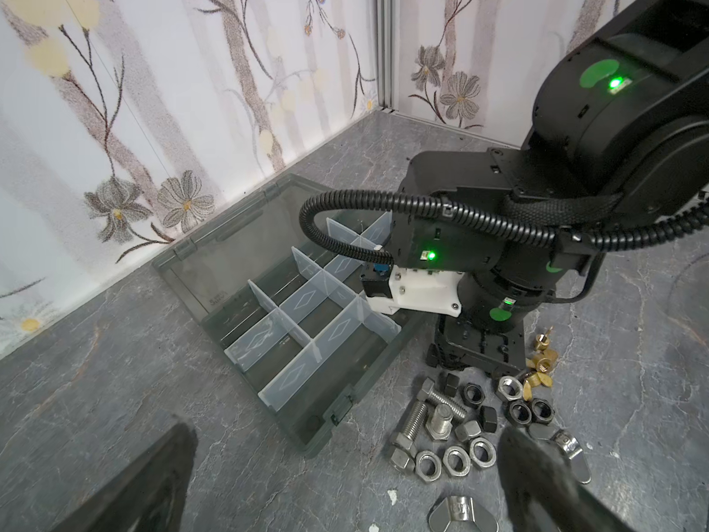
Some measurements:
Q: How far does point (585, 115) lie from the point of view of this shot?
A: Estimated at 15 centimeters.
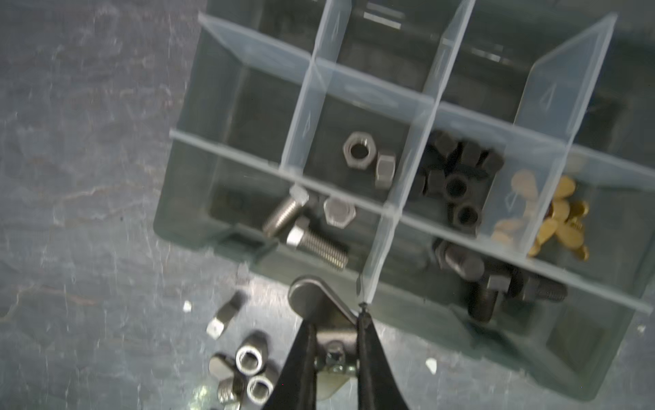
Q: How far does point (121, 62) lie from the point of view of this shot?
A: Estimated at 20 centimeters.
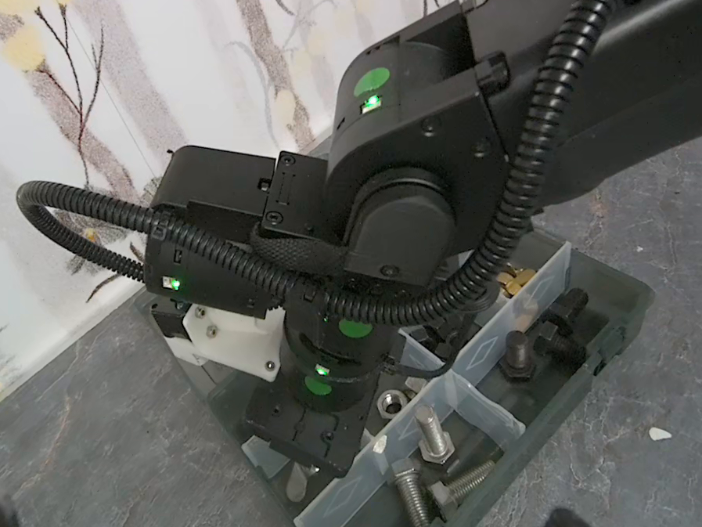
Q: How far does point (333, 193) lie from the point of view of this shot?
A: Estimated at 19 centimeters.
